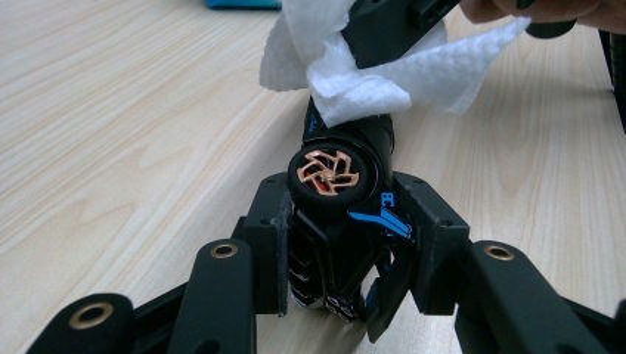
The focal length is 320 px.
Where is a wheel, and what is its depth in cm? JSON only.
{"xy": [327, 173], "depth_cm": 7.7}
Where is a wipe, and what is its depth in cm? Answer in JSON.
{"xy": [433, 78], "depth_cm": 9.3}
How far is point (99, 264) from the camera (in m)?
0.13
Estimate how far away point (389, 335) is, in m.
0.12
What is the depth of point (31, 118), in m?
0.18
